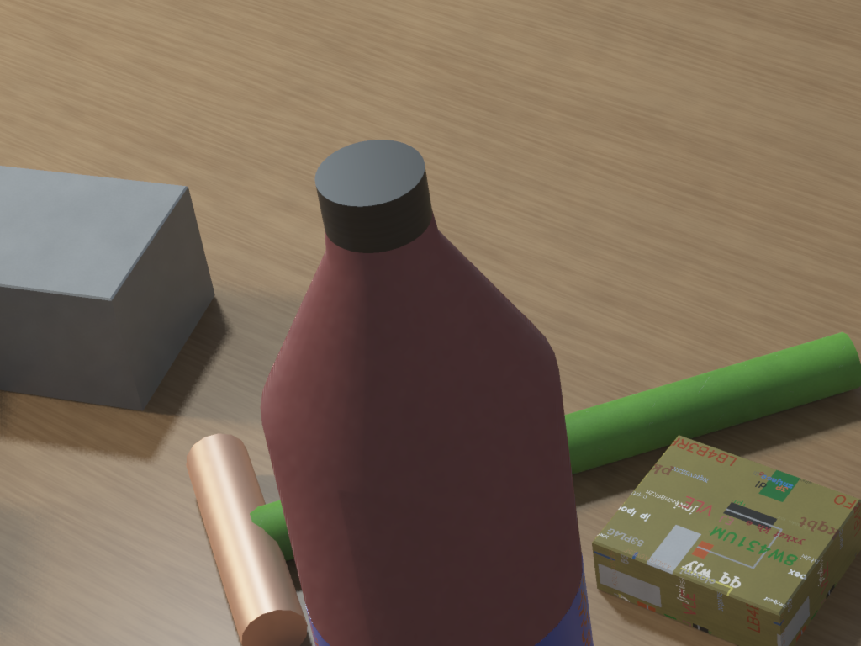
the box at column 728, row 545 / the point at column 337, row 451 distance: 289 mm.
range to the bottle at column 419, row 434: 620 mm.
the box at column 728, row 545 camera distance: 873 mm.
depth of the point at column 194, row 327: 1062 mm.
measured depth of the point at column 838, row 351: 955 mm.
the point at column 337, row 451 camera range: 626 mm.
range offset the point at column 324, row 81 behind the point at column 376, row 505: 582 mm.
